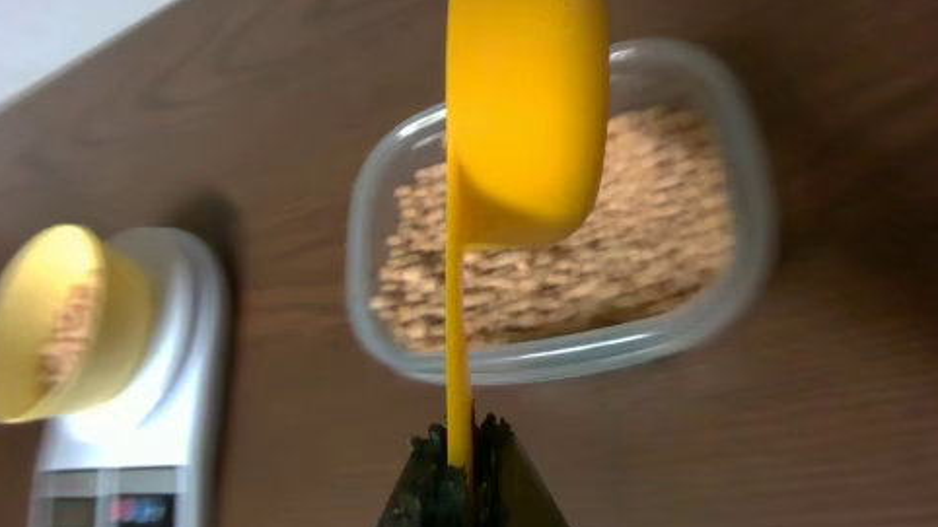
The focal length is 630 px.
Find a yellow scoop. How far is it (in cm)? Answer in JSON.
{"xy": [526, 16], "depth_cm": 11.1}
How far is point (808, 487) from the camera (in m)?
0.22
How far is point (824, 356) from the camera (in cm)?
23.3
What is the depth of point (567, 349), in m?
0.21
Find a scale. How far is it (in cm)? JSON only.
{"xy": [119, 512], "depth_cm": 37.7}
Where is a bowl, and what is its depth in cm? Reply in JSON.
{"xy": [63, 333], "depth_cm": 40.7}
